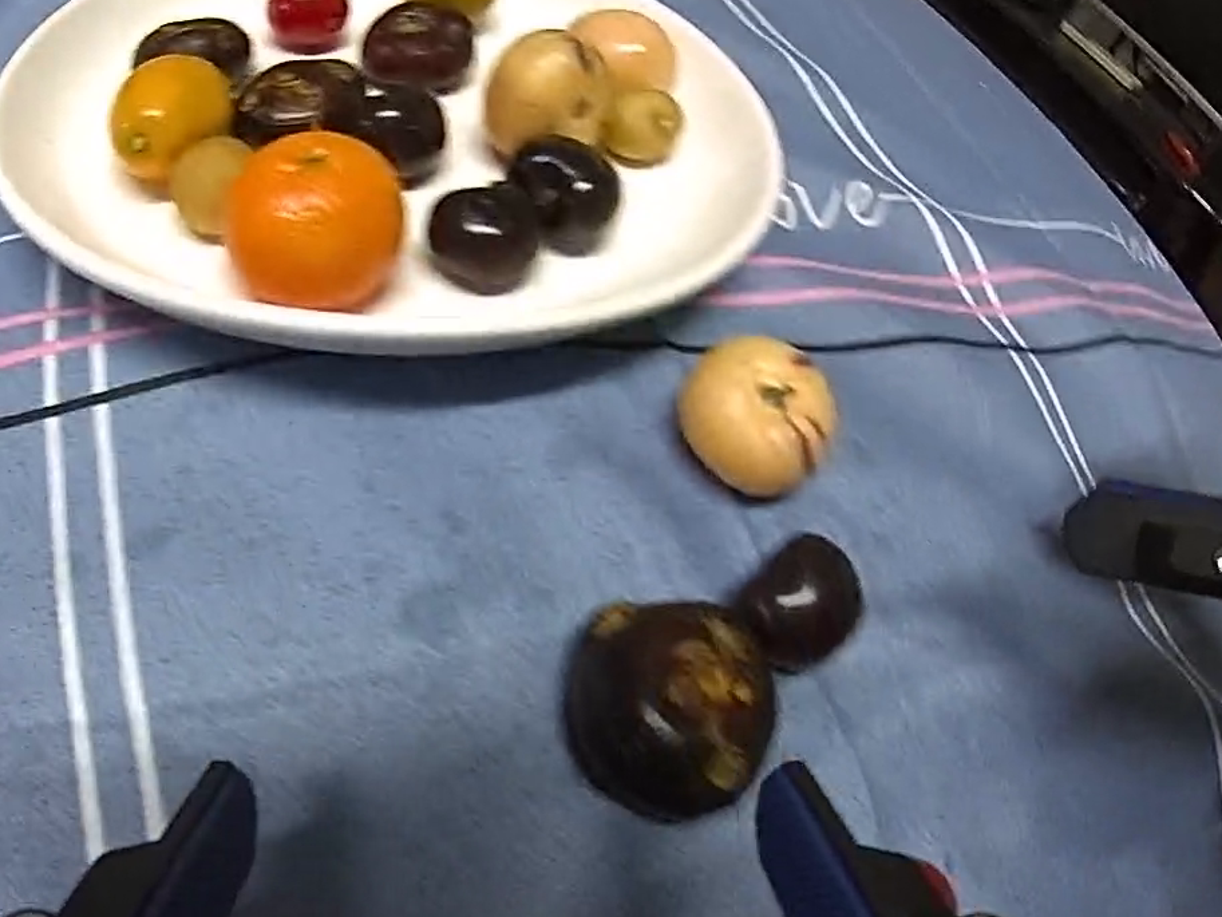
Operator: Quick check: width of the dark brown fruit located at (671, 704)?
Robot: My estimate is 4.4 centimetres.
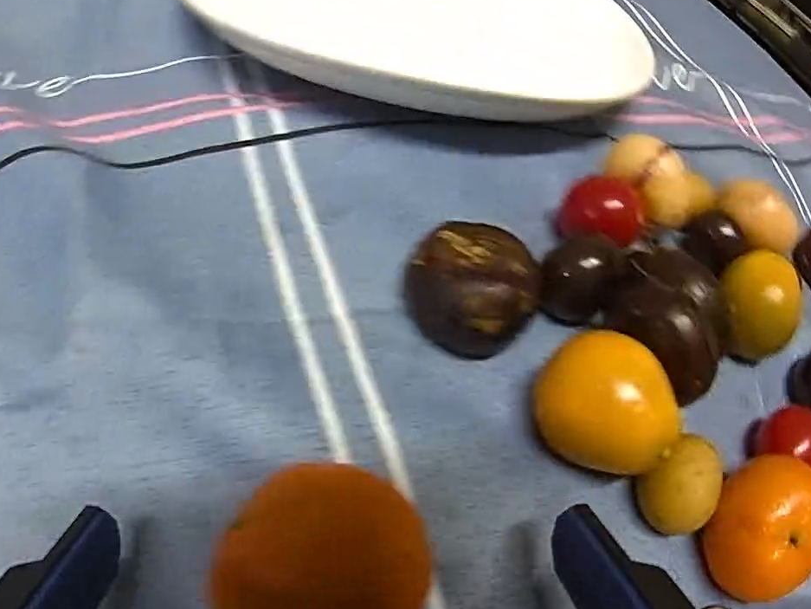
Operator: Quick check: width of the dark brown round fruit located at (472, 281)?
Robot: My estimate is 3.9 centimetres.
